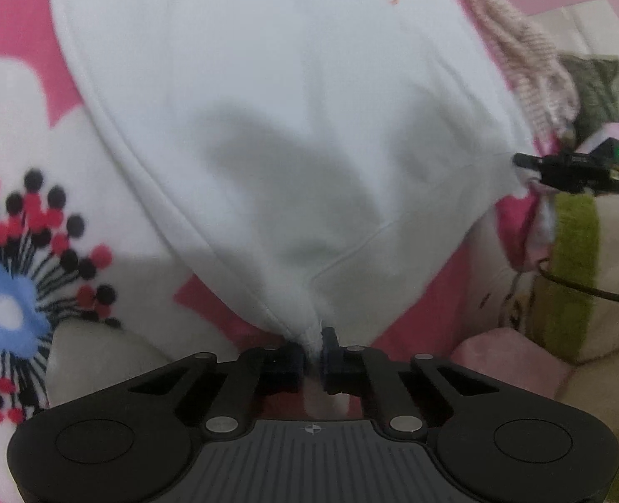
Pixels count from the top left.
measured depth of pixel x=297, y=173 (cm) ... 14.6
farther from viewpoint pixel x=409, y=193 vs pixel x=172, y=417 ... pixel x=409, y=193
camera-to-pixel x=160, y=163 distance (cm) ... 10.9
distance pixel x=110, y=288 to pixel x=172, y=417 (cm) ... 6.2
